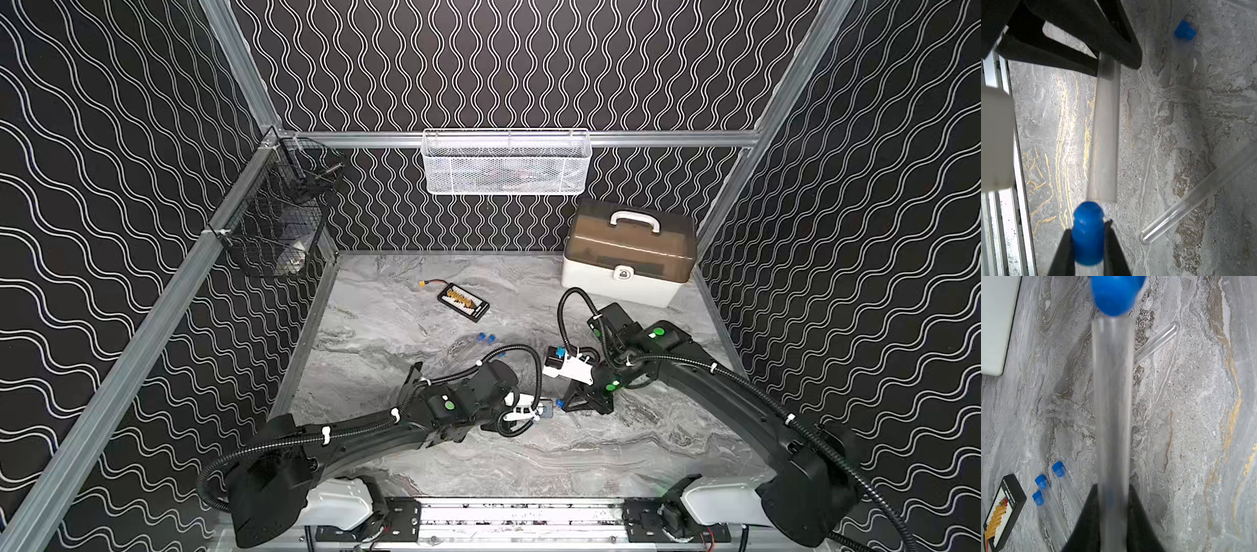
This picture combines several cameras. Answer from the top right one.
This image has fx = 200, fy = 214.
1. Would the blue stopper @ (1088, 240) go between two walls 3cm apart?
Yes
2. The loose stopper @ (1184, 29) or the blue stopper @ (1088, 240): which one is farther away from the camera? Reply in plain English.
The loose stopper, it's more distant.
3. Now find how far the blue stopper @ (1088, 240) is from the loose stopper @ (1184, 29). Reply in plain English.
The distance is about 22.3cm.
